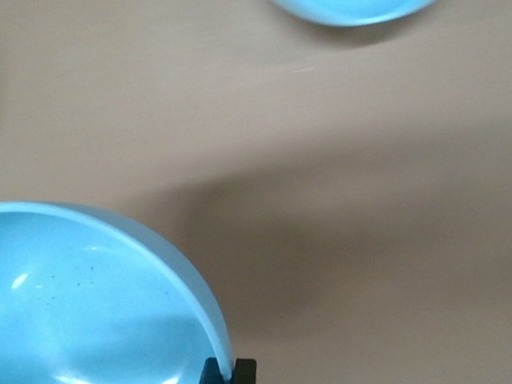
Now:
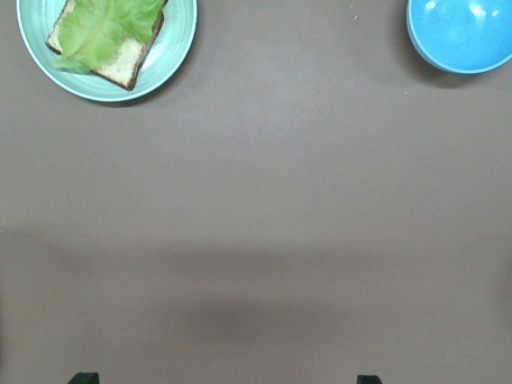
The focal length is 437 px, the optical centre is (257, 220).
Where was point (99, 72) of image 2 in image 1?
out of view
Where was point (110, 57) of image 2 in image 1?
out of view
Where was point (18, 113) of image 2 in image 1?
out of view
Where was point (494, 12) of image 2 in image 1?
out of view
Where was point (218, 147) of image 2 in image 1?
hidden
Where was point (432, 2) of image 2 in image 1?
out of view
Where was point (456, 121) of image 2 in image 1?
[400, 95]
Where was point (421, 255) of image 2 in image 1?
[389, 308]
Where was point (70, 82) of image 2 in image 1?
out of view
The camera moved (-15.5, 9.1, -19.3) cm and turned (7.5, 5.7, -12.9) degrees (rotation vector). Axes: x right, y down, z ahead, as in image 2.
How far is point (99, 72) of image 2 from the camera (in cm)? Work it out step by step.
Same point in image 1: out of view, so can't triangulate
Estimated depth: about 49.5 cm
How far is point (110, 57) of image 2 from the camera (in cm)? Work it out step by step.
Same point in image 1: out of view, so can't triangulate
Estimated depth: about 48.9 cm
